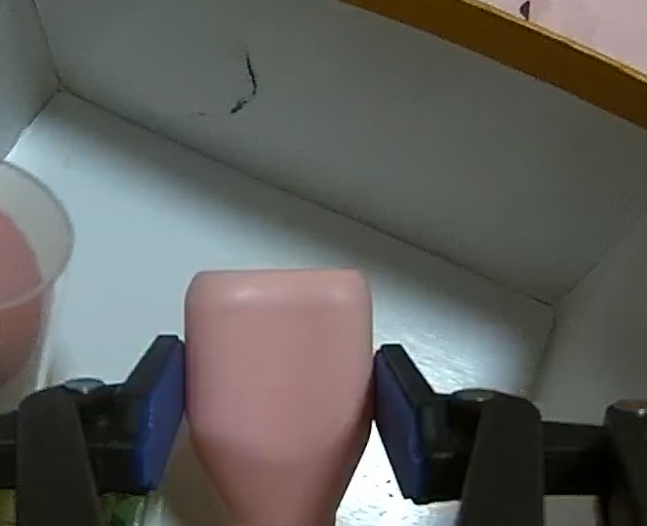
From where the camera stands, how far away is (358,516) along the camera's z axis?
22.0 centimetres

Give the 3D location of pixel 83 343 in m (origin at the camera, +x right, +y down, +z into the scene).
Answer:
(-0.077, 0.027, 0.227)

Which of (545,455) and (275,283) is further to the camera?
(275,283)

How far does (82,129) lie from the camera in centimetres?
25.5

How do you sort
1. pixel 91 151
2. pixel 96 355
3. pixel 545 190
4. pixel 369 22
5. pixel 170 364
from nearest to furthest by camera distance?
1. pixel 170 364
2. pixel 369 22
3. pixel 545 190
4. pixel 96 355
5. pixel 91 151

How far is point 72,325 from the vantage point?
0.749 feet

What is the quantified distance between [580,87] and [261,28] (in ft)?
0.286

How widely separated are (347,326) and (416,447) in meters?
0.040

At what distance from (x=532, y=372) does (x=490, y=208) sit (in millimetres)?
62

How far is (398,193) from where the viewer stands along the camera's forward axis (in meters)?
0.234

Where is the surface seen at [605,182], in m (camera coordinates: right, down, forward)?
(0.078, -0.021, 0.190)

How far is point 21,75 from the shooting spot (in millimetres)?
236

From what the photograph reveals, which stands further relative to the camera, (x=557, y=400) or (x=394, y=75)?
(x=557, y=400)

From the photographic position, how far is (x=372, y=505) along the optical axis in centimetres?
22.1

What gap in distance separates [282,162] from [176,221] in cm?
4.2

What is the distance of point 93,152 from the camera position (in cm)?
25.2

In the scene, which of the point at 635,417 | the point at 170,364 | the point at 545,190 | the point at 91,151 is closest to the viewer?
the point at 635,417

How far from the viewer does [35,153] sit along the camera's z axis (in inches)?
9.75

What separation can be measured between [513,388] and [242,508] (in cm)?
13.3

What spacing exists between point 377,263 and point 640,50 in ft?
0.653

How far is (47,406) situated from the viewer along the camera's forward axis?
92 mm

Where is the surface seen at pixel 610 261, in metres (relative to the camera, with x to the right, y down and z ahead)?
(0.086, 0.001, 0.209)

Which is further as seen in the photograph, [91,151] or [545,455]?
[91,151]
